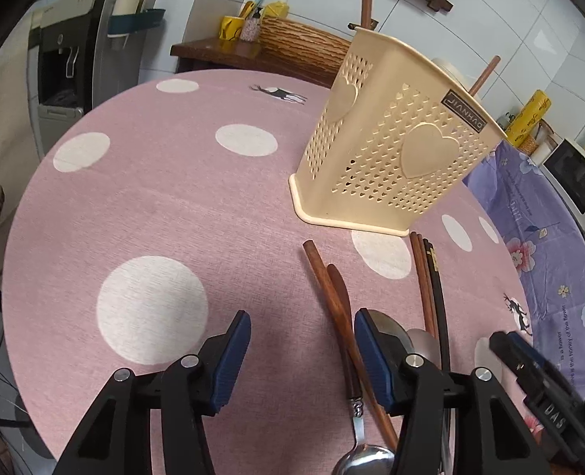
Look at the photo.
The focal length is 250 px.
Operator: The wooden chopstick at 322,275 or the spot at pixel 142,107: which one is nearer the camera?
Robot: The wooden chopstick at 322,275.
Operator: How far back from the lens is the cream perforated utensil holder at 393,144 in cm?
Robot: Around 14.5 cm.
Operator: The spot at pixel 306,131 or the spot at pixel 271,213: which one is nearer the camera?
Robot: The spot at pixel 271,213.
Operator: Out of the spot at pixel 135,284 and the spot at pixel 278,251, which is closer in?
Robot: The spot at pixel 135,284.
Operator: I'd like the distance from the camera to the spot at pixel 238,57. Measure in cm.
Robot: Around 53.1 cm.
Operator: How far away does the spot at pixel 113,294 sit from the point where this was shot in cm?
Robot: Around 11.4 cm.
